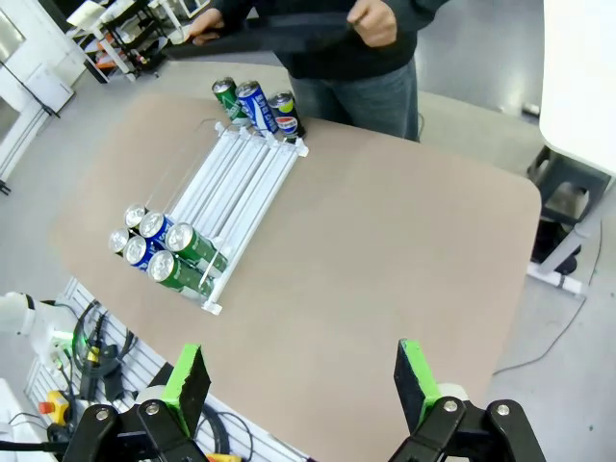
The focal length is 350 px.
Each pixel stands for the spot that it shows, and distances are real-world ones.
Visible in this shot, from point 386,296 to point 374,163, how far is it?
0.862 feet

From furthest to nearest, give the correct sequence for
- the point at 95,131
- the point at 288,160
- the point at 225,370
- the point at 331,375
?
the point at 95,131 → the point at 288,160 → the point at 225,370 → the point at 331,375

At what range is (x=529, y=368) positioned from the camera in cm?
119.9

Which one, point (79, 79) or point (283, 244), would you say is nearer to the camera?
point (283, 244)

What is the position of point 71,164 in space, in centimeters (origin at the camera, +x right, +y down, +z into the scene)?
(-202.0, -63.0, 244.7)

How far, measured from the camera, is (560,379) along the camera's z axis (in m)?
1.13

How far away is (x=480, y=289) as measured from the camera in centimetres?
51.3

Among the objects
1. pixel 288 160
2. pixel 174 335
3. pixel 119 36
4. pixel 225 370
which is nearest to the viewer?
pixel 225 370

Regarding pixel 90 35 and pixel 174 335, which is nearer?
pixel 174 335

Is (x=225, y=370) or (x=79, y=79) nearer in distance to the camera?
(x=225, y=370)

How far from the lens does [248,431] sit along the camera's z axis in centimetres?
64.5

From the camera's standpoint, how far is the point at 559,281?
1258 millimetres

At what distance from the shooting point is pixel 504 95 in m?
1.71

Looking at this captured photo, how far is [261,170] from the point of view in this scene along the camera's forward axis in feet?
2.35

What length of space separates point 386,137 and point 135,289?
62.1 cm

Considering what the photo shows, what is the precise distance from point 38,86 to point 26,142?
0.73 m

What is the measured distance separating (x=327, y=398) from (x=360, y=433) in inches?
3.01

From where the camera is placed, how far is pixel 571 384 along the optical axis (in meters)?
1.10

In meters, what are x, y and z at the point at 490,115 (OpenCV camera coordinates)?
(1.017, -0.682, 1.683)

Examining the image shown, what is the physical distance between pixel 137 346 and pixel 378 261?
65.3cm

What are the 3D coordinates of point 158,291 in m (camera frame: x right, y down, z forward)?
(-0.310, 0.110, 0.670)

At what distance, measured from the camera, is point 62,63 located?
285.1 cm

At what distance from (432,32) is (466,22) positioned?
0.32m
